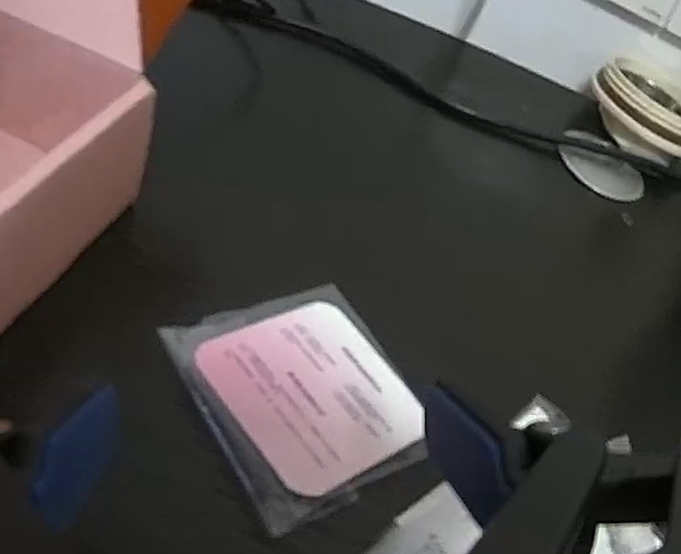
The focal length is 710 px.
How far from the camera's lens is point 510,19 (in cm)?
44.7

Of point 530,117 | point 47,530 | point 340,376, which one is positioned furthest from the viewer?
point 530,117

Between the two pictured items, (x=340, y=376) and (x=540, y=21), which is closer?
(x=340, y=376)

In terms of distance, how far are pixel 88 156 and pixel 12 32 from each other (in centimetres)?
8.2

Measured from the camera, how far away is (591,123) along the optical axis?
1.416ft

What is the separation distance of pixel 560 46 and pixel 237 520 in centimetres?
38.1

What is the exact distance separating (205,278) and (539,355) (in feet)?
0.447

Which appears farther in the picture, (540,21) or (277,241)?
(540,21)

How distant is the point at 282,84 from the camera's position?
0.362 m

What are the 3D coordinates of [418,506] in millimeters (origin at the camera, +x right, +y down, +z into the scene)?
(26, 74, 221)

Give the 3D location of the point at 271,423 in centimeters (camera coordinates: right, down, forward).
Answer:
(-2.1, 4.6, 21.9)

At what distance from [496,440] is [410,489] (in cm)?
13.0

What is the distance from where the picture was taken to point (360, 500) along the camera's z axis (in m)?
0.217

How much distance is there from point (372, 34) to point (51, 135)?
23.1cm

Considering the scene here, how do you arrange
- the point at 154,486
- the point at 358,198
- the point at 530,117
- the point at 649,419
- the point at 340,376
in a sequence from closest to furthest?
the point at 154,486, the point at 340,376, the point at 649,419, the point at 358,198, the point at 530,117

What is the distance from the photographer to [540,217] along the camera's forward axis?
13.62 inches

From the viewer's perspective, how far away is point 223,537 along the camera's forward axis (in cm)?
19.7

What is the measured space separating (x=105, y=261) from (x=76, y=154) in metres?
0.057

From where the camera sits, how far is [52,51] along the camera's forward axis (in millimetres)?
243

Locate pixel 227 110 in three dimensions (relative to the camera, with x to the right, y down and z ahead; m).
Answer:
(-0.054, -0.080, 0.333)

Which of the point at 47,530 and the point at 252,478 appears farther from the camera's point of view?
the point at 252,478

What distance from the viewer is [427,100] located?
0.388 metres

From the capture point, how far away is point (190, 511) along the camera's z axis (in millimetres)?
199
